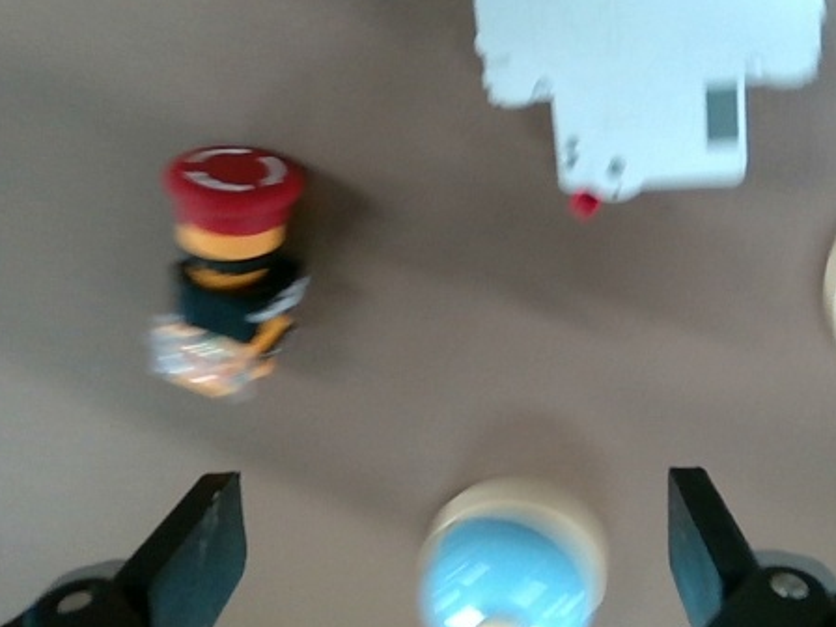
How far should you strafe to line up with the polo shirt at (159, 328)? I can't spot any polo shirt.
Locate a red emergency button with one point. (234, 264)
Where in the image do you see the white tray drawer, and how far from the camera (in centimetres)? This photo doesn't show any white tray drawer.
